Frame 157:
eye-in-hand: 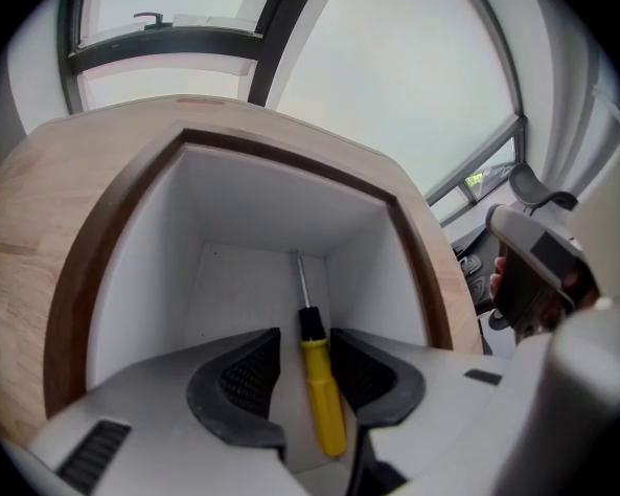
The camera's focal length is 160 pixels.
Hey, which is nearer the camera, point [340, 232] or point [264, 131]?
point [340, 232]
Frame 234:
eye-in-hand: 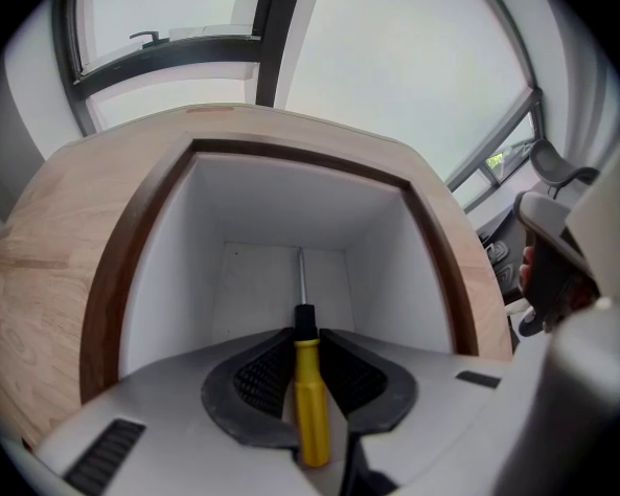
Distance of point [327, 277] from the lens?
0.135 m
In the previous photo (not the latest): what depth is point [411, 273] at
0.069 m
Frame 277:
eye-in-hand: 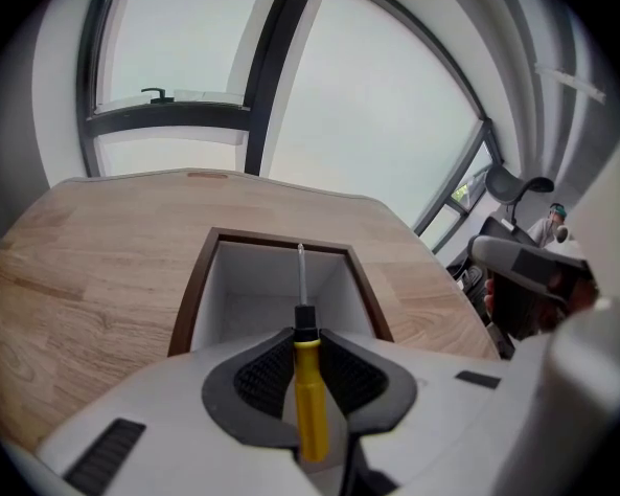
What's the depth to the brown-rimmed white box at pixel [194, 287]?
0.076 m
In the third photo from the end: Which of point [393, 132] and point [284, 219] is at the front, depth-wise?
point [284, 219]
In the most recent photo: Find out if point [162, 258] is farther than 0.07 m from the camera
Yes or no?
yes
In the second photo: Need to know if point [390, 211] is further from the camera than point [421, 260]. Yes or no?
yes
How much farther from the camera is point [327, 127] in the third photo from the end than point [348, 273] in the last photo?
0.590 m
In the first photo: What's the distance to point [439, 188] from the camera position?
1.236 m
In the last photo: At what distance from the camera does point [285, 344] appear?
0.081 m
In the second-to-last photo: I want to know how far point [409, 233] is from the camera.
0.080 m
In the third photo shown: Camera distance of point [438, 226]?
1.656 m
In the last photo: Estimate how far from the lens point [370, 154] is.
0.874 m
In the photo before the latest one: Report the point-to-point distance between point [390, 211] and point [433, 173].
0.517 m
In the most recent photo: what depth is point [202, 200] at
0.289 m
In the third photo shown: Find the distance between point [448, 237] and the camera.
1.839 m
